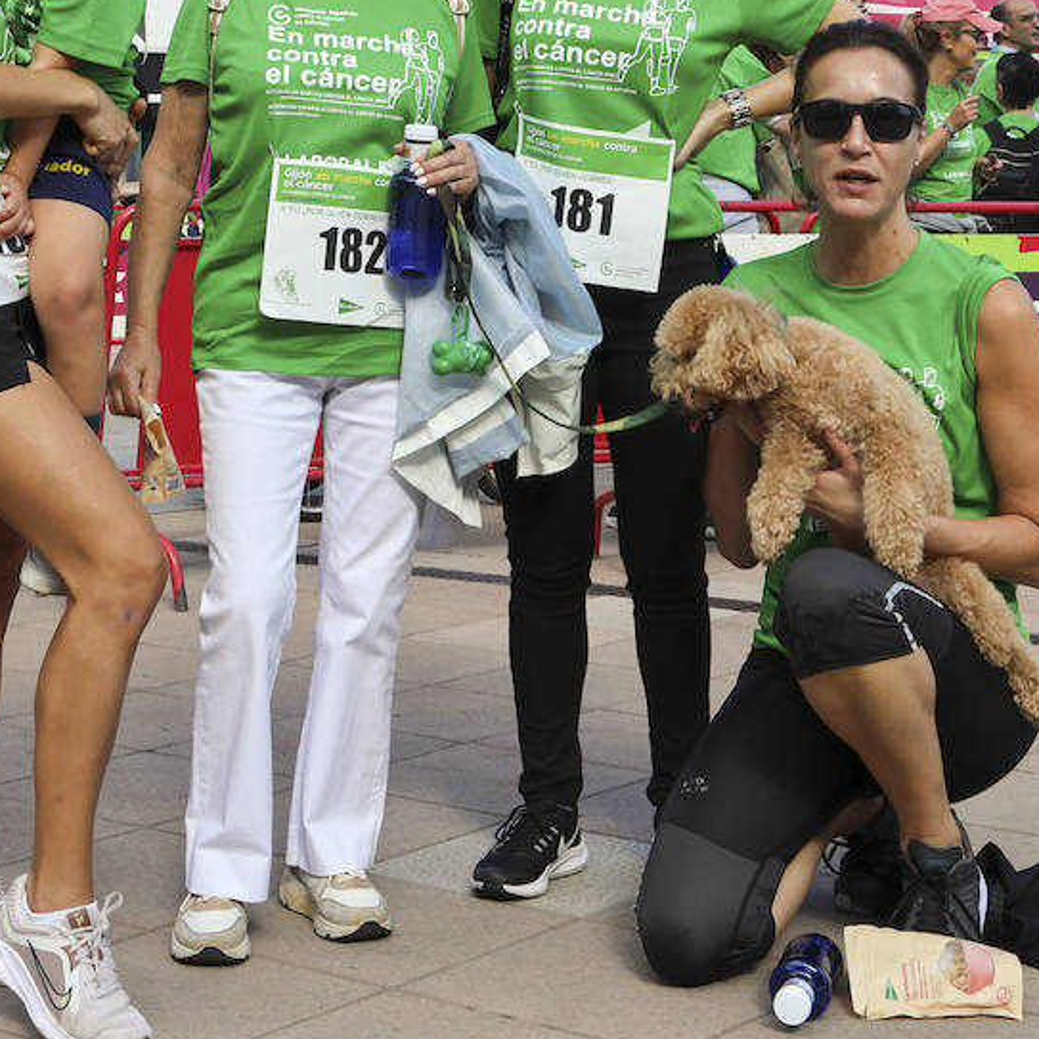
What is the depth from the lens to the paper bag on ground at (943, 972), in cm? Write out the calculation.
Edge pixels: (845, 970), (1023, 971)
Physical size parallel to the image plane ≈ 25.7 cm
Size in the image = √((1023 − 845)² + (971 − 970)²) = 178 px
Focal length ≈ 2390 px
Distance from the camera = focal length × physical size / size in the image = 2390 × 25.7 / 178 = 345.1 cm
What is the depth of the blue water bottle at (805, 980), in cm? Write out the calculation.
Edge pixels: (822, 933), (784, 1028)
Physical size parallel to the image plane ≈ 14.8 cm
Size in the image = √((822 − 784)² + (1028 − 933)²) = 102 px
Distance from the camera = focal length × physical size / size in the image = 2390 × 14.8 / 102 = 346.8 cm
